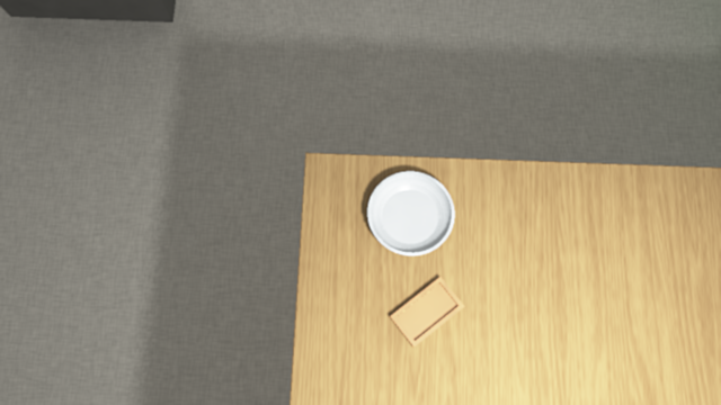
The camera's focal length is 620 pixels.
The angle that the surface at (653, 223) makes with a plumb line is 90°.
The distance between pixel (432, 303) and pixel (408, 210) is 15.2 cm.
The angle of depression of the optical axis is 75°.
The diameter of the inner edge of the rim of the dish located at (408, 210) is 12.8 cm.
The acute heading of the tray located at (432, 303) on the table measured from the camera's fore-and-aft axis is 51°.
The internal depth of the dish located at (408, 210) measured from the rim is 2.2 cm.
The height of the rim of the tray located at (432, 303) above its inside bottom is 0.8 cm.
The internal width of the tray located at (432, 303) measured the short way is 4.5 cm.
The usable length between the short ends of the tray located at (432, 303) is 8.7 cm.
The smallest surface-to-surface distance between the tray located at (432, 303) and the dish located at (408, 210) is 4.1 cm.
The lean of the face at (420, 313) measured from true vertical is 90°.
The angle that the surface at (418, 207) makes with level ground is 0°.
